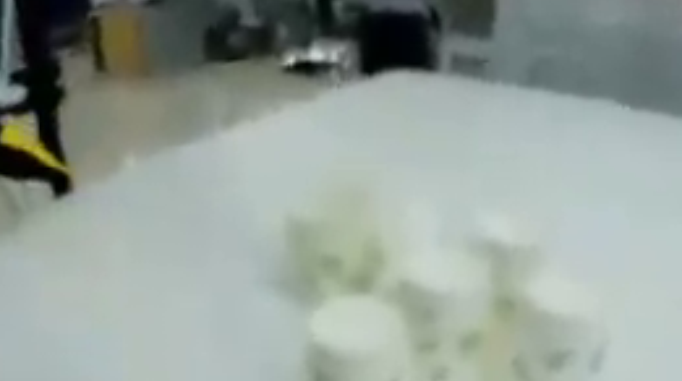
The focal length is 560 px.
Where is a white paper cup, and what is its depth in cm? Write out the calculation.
Pixel: (356, 332)
Edges: (307, 377), (406, 377)
Size in pixels = 406 − 307 = 99 px
Actual size ≈ 5.2 cm
Distance from the camera = focal length × actual size ÷ size in pixels = 560 × 5.2 ÷ 99 = 29.4 cm
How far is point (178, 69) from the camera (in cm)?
490.5
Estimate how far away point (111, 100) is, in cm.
442.3
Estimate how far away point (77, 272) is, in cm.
49.8
